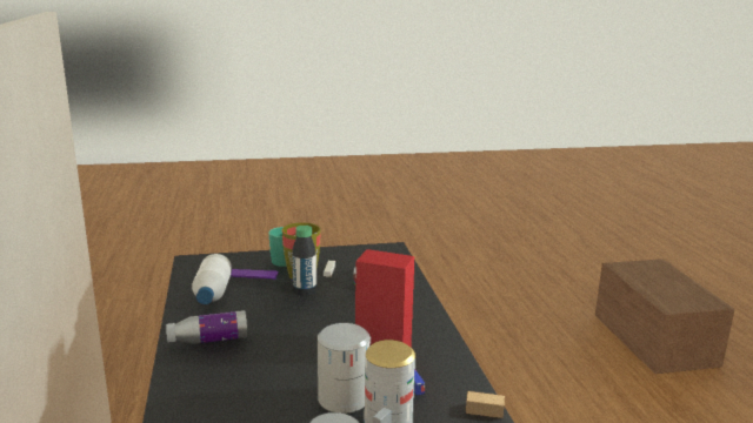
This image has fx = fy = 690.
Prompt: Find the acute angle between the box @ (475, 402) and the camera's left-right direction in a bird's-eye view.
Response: ~11°

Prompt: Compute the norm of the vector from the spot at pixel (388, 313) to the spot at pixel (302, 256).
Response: ~27.6 centimetres

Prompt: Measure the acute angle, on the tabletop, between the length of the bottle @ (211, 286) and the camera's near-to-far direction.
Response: ~3°

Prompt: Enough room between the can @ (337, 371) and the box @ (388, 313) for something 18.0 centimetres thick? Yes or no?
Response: no

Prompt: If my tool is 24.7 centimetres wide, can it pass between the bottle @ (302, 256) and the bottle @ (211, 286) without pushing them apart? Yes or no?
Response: no

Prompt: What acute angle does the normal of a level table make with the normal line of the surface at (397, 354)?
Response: ~0°

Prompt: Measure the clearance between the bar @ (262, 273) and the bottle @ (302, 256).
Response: ~6.1 centimetres

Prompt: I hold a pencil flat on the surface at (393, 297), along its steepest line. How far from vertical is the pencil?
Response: ~0°

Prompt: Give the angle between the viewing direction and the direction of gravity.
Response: ~70°

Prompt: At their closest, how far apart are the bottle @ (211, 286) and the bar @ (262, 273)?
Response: ~2.2 centimetres

